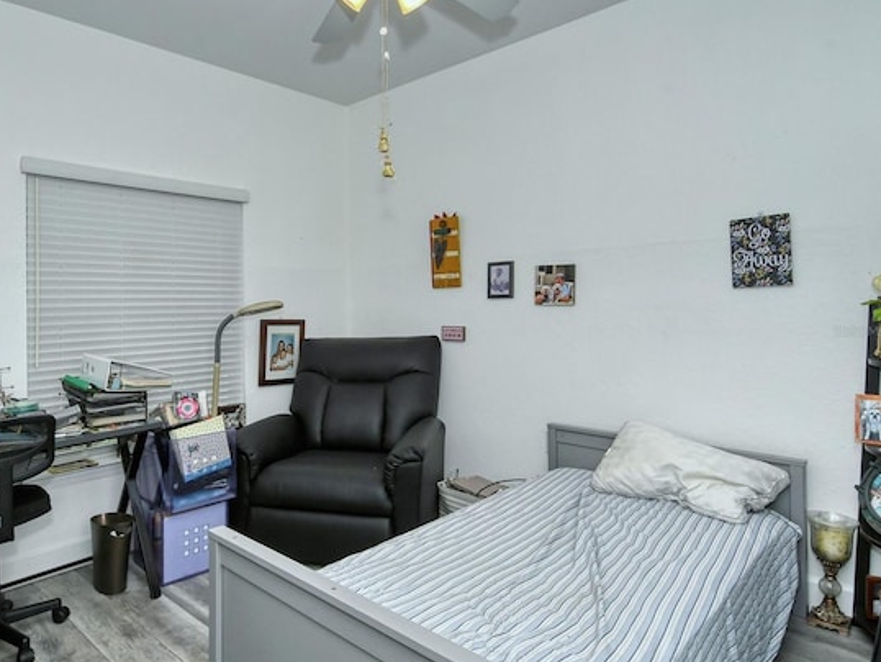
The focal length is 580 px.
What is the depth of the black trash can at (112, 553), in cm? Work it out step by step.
Edge pixels: (112, 512), (112, 595)
Physical span ≈ 37.2 cm
Span in pixels = 595 − 512 = 83 px
Distance = focal length × physical span ÷ span in pixels = 580 × 37.2 ÷ 83 = 260.0 cm
